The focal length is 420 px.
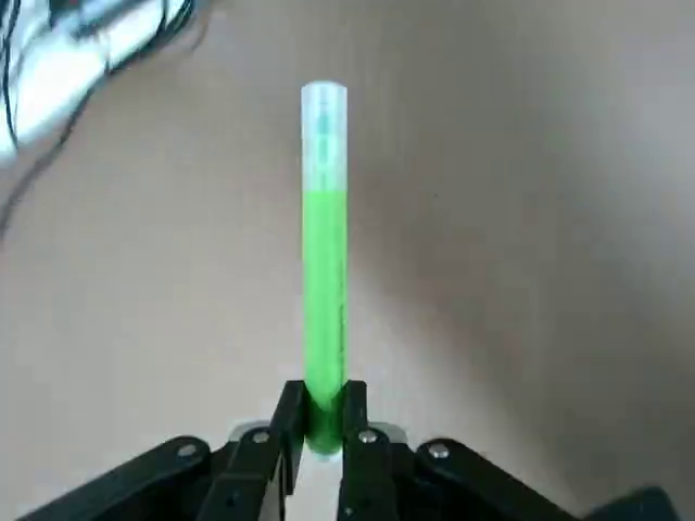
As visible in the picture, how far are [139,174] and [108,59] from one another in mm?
112

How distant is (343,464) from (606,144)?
38.3 centimetres

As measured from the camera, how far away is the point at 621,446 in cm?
38.5

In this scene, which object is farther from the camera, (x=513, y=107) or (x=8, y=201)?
(x=8, y=201)

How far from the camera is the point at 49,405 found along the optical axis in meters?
0.438

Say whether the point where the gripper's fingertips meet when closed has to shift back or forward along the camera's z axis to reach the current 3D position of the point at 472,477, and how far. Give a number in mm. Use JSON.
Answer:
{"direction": "back", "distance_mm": 64}

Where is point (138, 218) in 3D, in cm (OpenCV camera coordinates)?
(-20.8, -4.7, 41.4)

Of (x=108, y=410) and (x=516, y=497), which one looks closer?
(x=516, y=497)

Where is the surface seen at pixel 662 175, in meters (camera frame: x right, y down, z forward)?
(0.274, -0.080, 0.365)

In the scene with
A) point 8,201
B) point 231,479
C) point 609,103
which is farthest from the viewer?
point 8,201

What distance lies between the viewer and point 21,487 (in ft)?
1.467

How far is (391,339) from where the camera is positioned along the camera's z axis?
1.307ft

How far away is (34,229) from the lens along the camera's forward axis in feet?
1.394

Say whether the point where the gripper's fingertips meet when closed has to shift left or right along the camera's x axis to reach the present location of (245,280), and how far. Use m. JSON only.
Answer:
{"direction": "left", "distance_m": 0.092}

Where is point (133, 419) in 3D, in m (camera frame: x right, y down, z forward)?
(-0.222, 0.157, 0.430)

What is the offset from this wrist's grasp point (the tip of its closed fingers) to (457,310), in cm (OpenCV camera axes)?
(10.9, -0.9, 23.5)

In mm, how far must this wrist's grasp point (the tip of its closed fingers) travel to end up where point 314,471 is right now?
302

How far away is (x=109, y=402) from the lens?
43.1 centimetres

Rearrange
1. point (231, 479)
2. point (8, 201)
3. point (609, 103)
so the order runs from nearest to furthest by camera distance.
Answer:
1. point (231, 479)
2. point (609, 103)
3. point (8, 201)

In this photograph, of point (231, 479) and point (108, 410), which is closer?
point (231, 479)

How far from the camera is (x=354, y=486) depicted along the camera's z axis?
0.082 metres

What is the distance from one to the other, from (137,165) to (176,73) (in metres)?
0.096

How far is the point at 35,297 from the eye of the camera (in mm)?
430

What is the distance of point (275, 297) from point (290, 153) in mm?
138

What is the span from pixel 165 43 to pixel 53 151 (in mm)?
156

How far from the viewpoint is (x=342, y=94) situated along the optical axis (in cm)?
14.0

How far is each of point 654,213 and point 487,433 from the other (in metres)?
0.249
